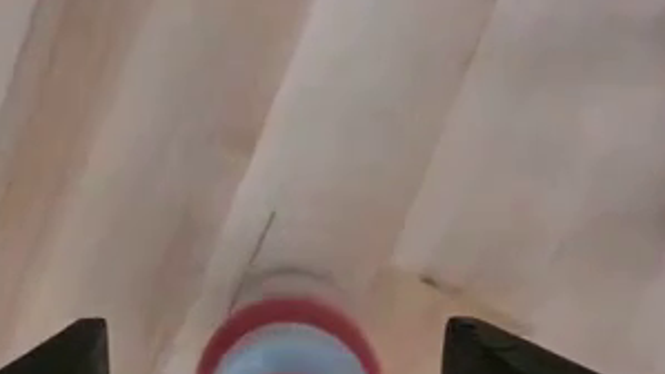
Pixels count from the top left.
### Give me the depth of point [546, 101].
0.210 metres from the camera.

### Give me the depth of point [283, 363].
0.109 metres from the camera.

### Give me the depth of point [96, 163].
0.203 metres from the camera.

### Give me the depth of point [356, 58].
0.208 metres from the camera.

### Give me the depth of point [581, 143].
0.210 metres from the camera.

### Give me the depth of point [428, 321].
0.206 metres from the camera.

